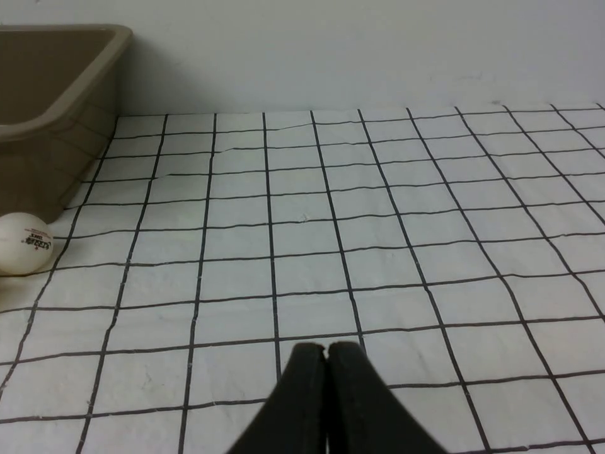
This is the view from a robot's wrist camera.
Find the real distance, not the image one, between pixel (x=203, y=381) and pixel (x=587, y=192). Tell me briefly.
Around 327 millimetres, point to point.
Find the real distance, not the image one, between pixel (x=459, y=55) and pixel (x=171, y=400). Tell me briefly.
Around 422 millimetres, point to point.
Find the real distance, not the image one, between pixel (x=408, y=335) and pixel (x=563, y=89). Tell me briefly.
Around 373 millimetres, point to point.
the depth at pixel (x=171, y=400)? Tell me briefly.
It's about 292 millimetres away.
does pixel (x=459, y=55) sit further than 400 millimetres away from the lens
Yes.
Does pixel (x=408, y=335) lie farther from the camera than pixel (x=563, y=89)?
No.
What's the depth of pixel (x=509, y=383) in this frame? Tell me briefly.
I'd say 295 millimetres.
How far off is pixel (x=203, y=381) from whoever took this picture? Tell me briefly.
Estimated at 302 millimetres.
